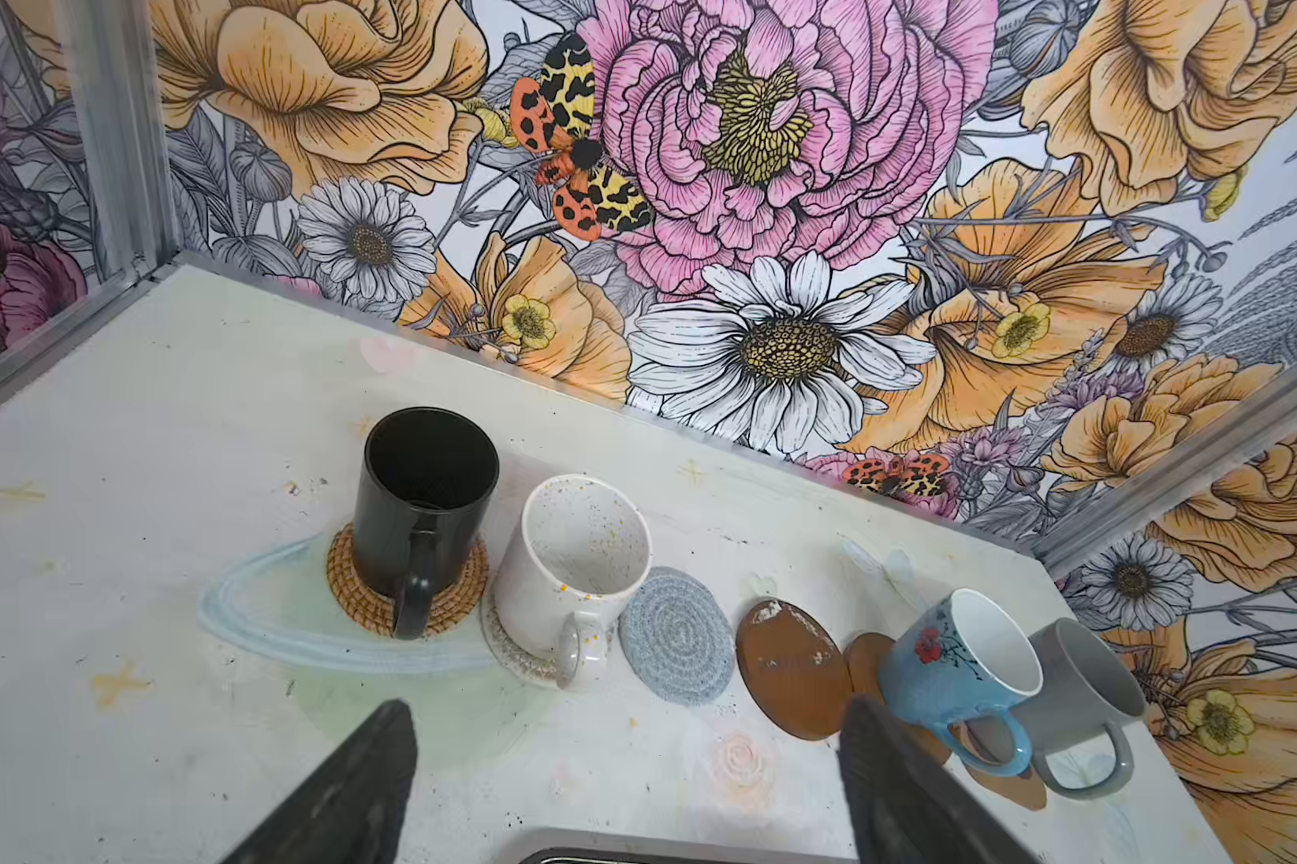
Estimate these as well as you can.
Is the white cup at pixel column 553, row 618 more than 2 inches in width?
Yes.
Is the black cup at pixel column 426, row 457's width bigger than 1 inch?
Yes.
